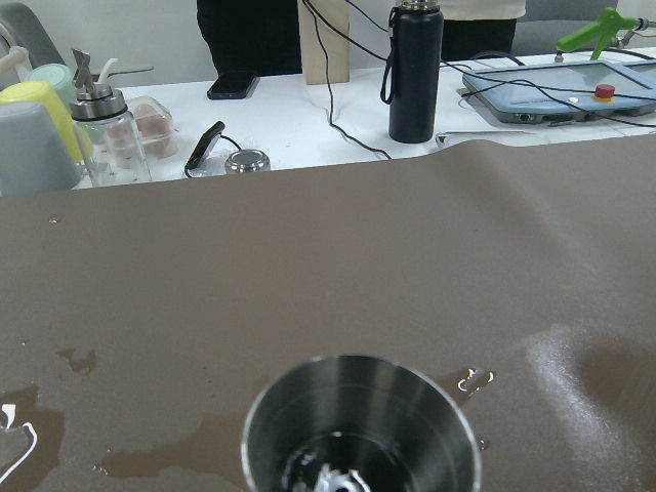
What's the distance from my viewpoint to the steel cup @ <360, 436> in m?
0.213
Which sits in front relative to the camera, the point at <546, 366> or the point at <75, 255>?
point at <546, 366>
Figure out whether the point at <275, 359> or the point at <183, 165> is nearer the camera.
point at <275, 359>
